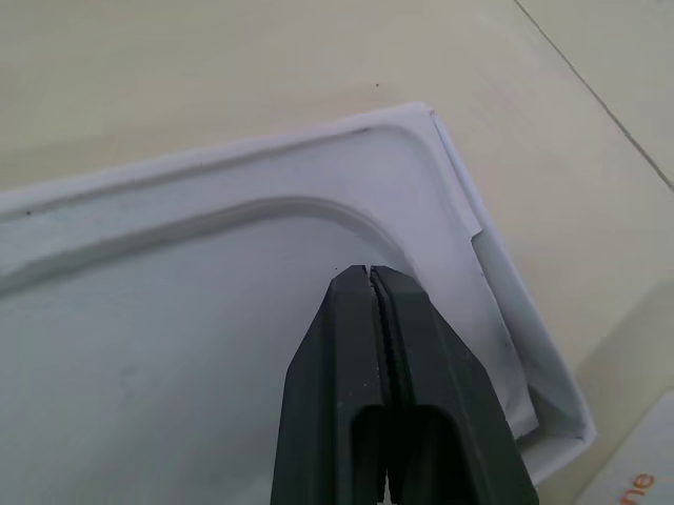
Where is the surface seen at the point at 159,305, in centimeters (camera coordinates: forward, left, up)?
(8.8, 3.6, -1.1)

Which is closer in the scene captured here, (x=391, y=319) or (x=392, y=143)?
(x=391, y=319)

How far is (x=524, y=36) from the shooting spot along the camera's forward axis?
174 millimetres

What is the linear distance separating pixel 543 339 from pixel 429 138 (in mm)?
60

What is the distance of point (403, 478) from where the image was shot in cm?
6.2

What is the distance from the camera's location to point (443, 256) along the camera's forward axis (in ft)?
0.349

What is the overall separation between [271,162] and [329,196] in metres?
0.017

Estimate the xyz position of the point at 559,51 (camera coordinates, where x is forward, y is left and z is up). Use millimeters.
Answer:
(177, -98, 87)

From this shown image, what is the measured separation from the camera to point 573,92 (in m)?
0.171

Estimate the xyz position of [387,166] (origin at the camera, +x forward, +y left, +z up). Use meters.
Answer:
(0.111, -0.015, 0.023)

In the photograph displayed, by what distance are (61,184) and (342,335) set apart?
69 millimetres

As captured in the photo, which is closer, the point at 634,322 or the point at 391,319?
the point at 391,319

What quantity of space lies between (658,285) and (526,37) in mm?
112

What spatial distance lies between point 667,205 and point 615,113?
0.044 meters

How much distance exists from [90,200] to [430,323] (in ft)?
0.242

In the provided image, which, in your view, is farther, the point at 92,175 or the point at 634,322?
the point at 634,322

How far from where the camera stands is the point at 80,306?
0.274 feet

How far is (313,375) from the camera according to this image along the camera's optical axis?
2.54 inches

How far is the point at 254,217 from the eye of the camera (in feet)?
0.318

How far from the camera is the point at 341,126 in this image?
112mm

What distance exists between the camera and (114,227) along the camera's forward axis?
87 millimetres
